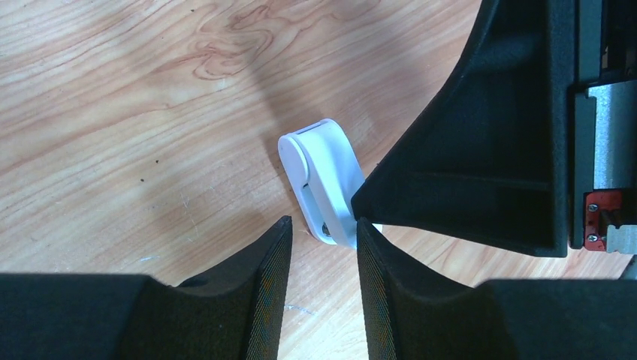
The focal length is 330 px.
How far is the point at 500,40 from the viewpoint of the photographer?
0.276ft

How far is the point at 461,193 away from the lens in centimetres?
11.4

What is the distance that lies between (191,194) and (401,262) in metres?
0.104

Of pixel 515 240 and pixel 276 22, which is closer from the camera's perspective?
pixel 515 240

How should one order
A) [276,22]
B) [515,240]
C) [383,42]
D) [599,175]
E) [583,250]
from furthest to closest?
1. [583,250]
2. [383,42]
3. [276,22]
4. [515,240]
5. [599,175]

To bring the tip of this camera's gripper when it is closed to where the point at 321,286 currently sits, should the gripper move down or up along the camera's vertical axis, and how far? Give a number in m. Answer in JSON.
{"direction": "down", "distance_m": 0.039}

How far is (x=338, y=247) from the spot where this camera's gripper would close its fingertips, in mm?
44

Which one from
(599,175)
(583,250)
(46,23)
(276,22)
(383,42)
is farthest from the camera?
(583,250)

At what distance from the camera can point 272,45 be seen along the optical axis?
169 millimetres

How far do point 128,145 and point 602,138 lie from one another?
0.543 ft

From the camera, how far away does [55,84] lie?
127mm

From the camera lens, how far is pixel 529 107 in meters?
0.091

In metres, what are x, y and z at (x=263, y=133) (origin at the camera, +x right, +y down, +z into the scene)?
(-0.031, -0.026, 0.167)

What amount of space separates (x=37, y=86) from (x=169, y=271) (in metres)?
0.091

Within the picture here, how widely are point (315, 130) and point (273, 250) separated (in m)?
0.069

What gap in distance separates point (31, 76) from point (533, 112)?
0.580 feet

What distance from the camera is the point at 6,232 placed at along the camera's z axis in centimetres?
12.1

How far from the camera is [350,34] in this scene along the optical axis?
0.627 feet

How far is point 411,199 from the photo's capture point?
127 mm

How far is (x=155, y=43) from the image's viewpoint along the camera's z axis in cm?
14.3

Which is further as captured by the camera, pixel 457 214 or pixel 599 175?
pixel 457 214

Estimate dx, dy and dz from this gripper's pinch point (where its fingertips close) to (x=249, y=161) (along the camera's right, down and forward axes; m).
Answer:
(-0.037, -0.029, 0.014)

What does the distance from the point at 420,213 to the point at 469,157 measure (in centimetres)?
3.0

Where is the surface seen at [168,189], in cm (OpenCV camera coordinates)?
(-7.1, 0.3, 14.6)

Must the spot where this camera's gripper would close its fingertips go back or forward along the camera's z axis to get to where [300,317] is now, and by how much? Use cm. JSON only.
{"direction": "forward", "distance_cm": 2.8}

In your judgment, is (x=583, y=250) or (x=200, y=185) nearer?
(x=200, y=185)

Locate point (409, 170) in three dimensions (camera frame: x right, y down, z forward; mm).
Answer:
(32, -5, 122)
